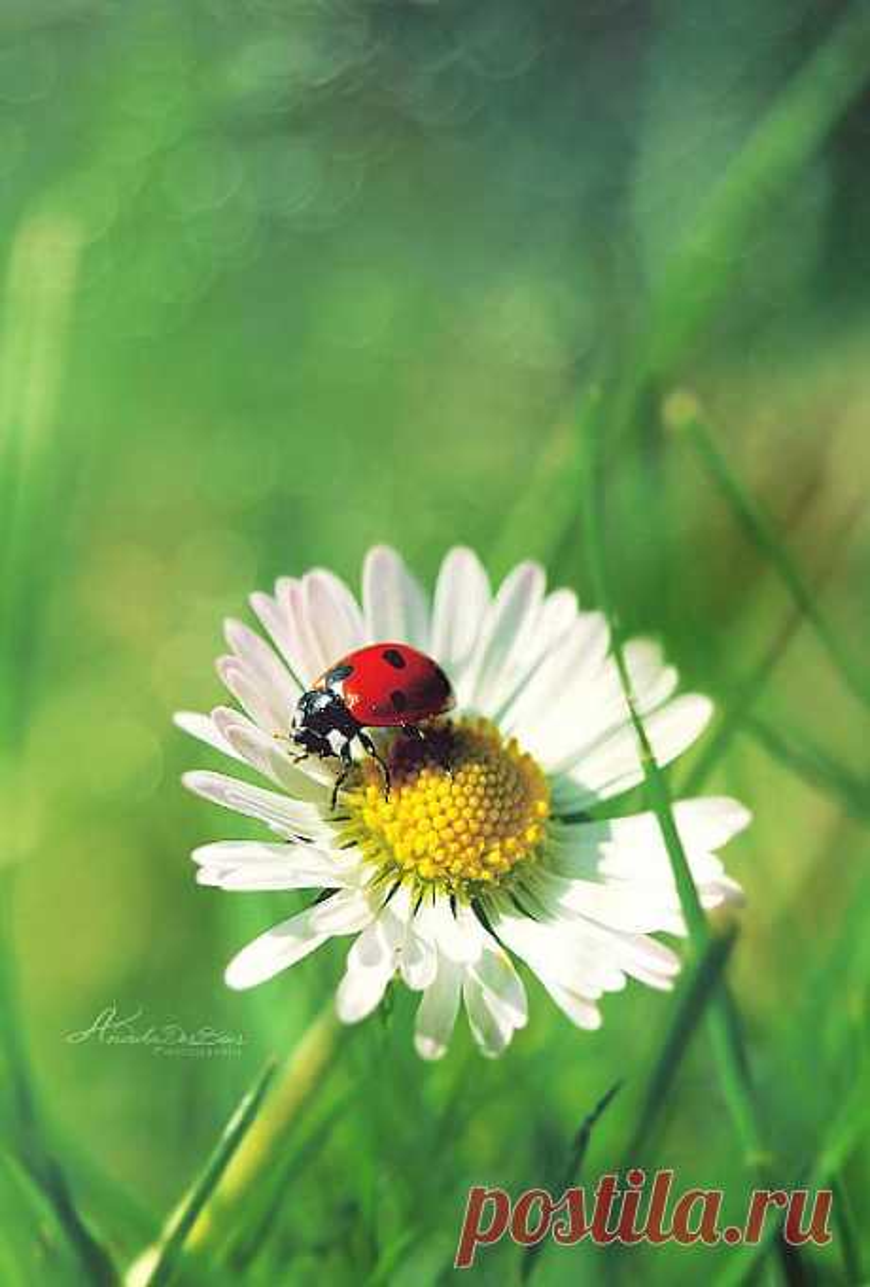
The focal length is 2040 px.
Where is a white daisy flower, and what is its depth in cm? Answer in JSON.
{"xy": [462, 803], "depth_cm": 8.8}
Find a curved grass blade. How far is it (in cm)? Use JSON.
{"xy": [681, 869], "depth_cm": 8.1}
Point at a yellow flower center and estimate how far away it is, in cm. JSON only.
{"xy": [449, 809], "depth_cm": 8.9}
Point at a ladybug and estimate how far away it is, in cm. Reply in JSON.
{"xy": [369, 703], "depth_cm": 8.8}
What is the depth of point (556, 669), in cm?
9.7
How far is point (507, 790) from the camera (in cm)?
9.0
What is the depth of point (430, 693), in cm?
9.0
